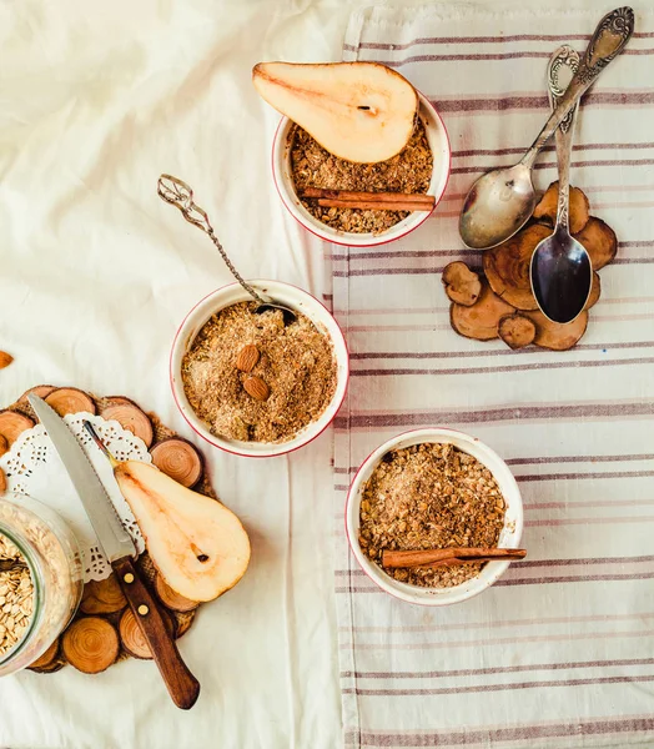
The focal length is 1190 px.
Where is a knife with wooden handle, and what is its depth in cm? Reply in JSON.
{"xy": [119, 556], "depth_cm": 71.6}
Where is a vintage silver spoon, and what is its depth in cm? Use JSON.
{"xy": [561, 247], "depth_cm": 73.7}
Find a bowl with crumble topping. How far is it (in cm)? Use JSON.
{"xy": [433, 513], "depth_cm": 70.9}
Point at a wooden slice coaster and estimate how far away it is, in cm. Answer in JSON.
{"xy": [107, 594], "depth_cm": 73.1}
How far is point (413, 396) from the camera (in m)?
0.752
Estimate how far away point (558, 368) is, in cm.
75.4
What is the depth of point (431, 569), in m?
0.715
